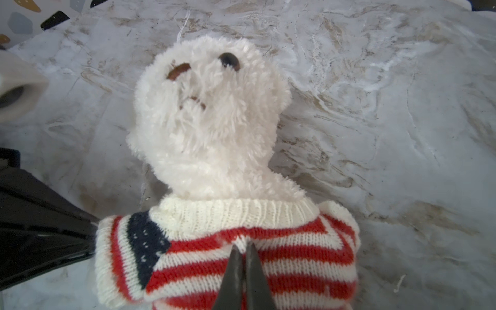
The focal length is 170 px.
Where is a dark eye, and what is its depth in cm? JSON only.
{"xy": [228, 58], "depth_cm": 12.1}
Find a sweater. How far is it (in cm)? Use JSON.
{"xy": [164, 249], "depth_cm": 10.3}
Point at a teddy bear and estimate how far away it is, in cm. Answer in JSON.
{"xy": [212, 96], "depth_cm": 11.2}
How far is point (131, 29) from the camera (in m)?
0.316
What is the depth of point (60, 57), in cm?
30.0
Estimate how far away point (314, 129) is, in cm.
21.7
